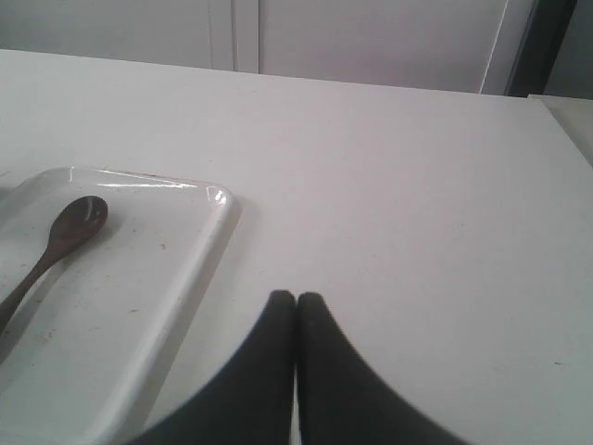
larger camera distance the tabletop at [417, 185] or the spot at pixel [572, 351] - the tabletop at [417, 185]
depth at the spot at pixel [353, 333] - 31.6 cm
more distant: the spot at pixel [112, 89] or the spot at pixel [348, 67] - the spot at pixel [348, 67]
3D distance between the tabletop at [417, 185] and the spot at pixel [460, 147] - 11.2 cm
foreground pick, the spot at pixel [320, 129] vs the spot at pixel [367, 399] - the spot at pixel [367, 399]
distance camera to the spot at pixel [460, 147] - 55.1 cm
